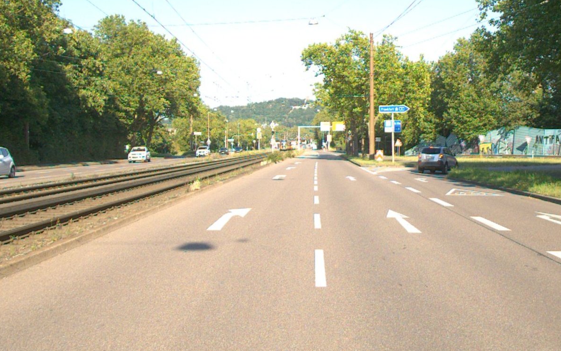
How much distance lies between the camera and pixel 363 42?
7627 centimetres

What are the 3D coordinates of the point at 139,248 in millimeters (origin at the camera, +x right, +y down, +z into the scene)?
(-2093, 1030, 11634)

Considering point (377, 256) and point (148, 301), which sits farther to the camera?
point (377, 256)

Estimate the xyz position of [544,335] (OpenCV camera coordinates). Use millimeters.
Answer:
(2210, 1279, 6264)

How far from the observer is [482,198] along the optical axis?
22437 mm

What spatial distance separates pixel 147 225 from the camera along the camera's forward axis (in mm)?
14794

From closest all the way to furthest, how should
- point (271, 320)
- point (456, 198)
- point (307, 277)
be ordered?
point (271, 320) → point (307, 277) → point (456, 198)

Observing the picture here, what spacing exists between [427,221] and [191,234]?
5.16 metres

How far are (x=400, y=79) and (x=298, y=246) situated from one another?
214 feet

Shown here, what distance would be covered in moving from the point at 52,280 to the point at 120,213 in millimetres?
7500

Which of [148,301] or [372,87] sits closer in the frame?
[148,301]

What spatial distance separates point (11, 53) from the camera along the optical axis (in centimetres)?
5612

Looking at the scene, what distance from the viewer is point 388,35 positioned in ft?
250

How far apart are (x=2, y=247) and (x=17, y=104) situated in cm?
5636

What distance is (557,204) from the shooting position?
20.2m

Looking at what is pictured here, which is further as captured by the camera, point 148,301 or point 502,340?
point 148,301

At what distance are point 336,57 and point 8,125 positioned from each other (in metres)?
30.7

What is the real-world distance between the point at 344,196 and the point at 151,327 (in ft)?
54.3

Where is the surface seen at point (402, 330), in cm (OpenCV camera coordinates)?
(104, 125, 644)

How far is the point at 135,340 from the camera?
6193 millimetres

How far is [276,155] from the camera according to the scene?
64.5m

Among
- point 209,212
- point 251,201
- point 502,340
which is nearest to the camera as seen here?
point 502,340

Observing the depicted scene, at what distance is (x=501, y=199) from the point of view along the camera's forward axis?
22.5 metres
